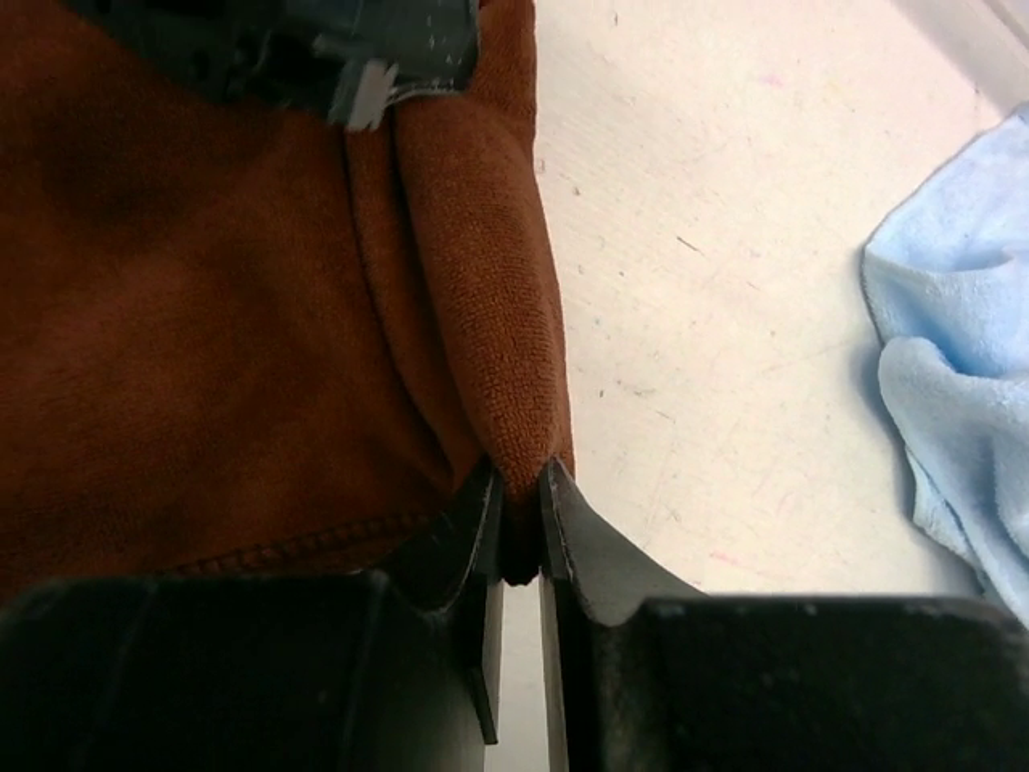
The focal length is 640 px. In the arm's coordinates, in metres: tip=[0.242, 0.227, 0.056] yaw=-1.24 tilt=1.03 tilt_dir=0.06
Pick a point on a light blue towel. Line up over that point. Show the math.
Light blue towel: pixel (973, 229)
Spot straight below the gripper: (458, 468)
Offset right in the image ≈ 0.243 m
Offset up in the image ≈ 0.109 m
Image right, in the arm's axes = (cos(yaw), sin(yaw)) = (cos(-1.24), sin(-1.24)) = (0.325, -0.946)
Image up, in the arm's axes = (-sin(yaw), cos(yaw)) = (0.946, 0.325)
Move = offset right * image right + offset up * image up = 0.243 * (0.325, -0.946) + 0.109 * (0.946, 0.325) = (0.182, -0.194) m
Target = tip + move = (0.242, 0.227) + (0.182, -0.194) = (0.424, 0.033) m
Length of the move = sqrt(0.182^2 + (-0.194)^2) = 0.266 m
Already lined up (within 0.02 m)? 0.266 >= 0.02, so no
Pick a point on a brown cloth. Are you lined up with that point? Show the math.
Brown cloth: pixel (277, 322)
Spot straight below the gripper: (458, 468)
Offset right in the image ≈ -0.054 m
Offset up in the image ≈ 0.036 m
Image right, in the arm's axes = (cos(yaw), sin(yaw)) = (cos(-1.24), sin(-1.24)) = (0.325, -0.946)
Image up, in the arm's axes = (-sin(yaw), cos(yaw)) = (0.946, 0.325)
Move = offset right * image right + offset up * image up = -0.054 * (0.325, -0.946) + 0.036 * (0.946, 0.325) = (0.017, 0.063) m
Target = tip + move = (0.242, 0.227) + (0.017, 0.063) = (0.259, 0.290) m
Length of the move = sqrt(0.017^2 + 0.063^2) = 0.065 m
Lined up (within 0.02 m)? 0.065 >= 0.02, so no
